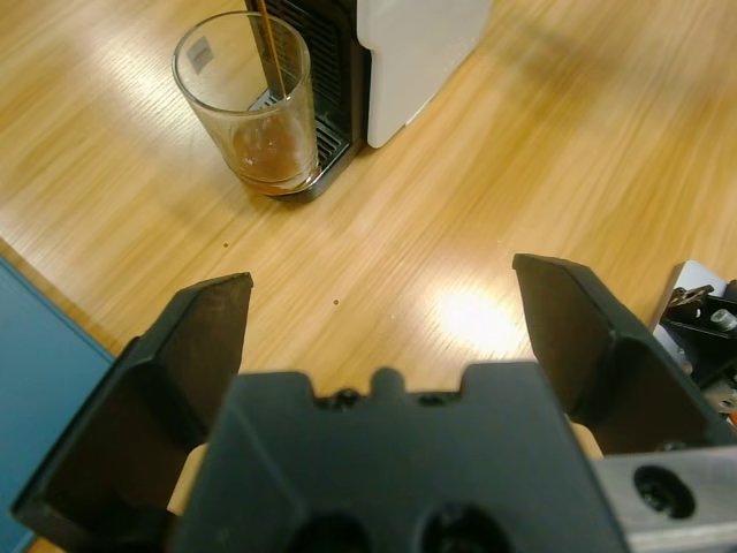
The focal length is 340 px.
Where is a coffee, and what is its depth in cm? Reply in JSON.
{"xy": [267, 165], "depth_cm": 21.9}
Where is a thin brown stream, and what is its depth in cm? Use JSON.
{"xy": [266, 21], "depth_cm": 19.8}
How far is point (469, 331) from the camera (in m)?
0.266
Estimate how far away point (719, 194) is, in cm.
32.2
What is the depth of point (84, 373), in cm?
23.5
